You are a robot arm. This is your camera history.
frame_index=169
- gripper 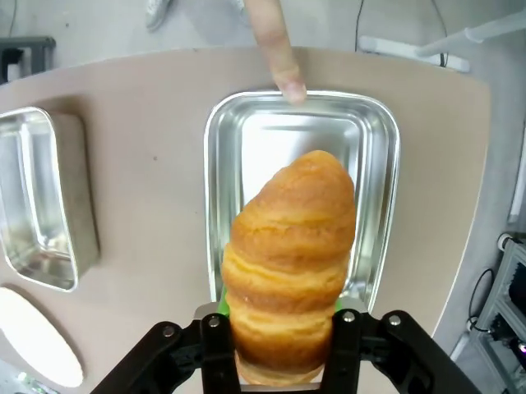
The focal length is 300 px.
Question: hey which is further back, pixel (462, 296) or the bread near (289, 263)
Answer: It would be pixel (462, 296).

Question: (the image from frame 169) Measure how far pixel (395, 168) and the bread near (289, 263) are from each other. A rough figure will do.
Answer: Roughly 123 millimetres.

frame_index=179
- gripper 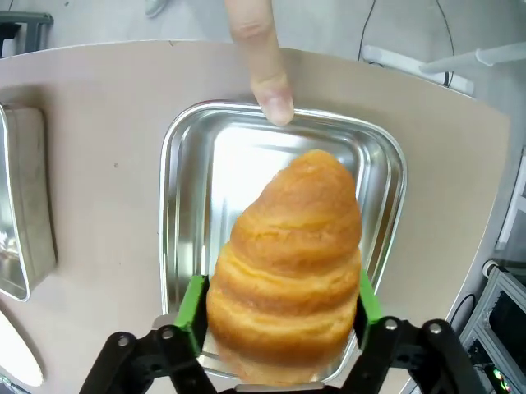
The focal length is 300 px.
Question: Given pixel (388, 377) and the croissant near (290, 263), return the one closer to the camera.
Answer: The croissant near (290, 263) is closest.

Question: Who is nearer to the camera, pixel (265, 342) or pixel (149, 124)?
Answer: Pixel (265, 342) is in front.

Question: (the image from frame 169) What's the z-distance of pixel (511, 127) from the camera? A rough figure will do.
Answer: That's 944 millimetres.

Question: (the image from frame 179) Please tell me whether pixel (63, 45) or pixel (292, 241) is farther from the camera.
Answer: Pixel (63, 45), by depth.

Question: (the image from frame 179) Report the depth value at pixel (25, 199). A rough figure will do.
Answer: I'd estimate 186 millimetres.

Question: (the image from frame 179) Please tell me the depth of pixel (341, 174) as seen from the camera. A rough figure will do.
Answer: Roughly 101 millimetres from the viewpoint.

